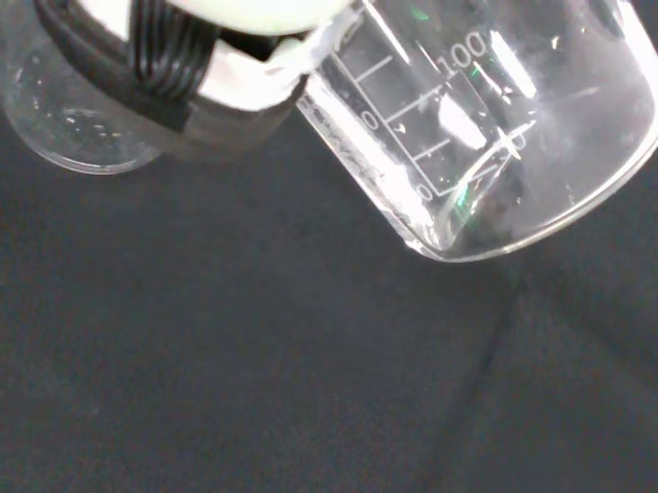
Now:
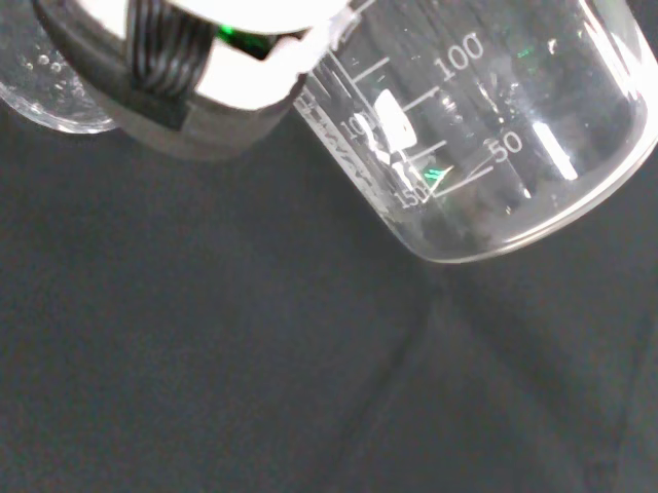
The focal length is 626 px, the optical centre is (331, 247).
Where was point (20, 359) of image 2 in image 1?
[94, 402]
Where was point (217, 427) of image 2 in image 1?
[307, 456]
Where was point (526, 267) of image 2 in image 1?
[635, 249]
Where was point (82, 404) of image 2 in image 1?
[162, 442]
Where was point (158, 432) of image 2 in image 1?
[245, 466]
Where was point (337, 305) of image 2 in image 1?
[419, 314]
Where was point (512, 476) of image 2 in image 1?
out of view
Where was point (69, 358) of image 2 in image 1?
[143, 396]
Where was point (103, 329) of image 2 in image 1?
[173, 363]
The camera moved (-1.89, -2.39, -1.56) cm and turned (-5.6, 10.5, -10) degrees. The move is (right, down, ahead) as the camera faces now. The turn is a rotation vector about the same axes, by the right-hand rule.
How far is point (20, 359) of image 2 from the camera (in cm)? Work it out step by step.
Same point in image 1: (94, 402)
Lens distortion: small
Without the rotation = (94, 402) rotated by (5.6, -10.5, 10) degrees = (-63, 293)
Disparity in x = -63 - 20 = -83 px
Pixels from centre = -63 - 331 = -394 px
Depth = (focal length * move right - pixels from centre * move ahead) / disparity = (626 * (-1.89) - (-394) * (-1.56)) / (-83) = (-1183.14 - 614.64) / (-83) = -1797.78 / (-83) = 21.7 cm
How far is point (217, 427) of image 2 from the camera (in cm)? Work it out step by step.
Same point in image 1: (307, 456)
Lens distortion: small
Without the rotation = (307, 456) rotated by (5.6, -10.5, 10) degrees = (162, 378)
Disparity in x = 162 - 217 = -55 px
Pixels from centre = 162 - 331 = -169 px
Depth = (focal length * move right - pixels from centre * move ahead) / disparity = (626 * (-1.89) - (-169) * (-1.56)) / (-55) = (-1183.14 - 263.64) / (-55) = -1446.78 / (-55) = 26.3 cm
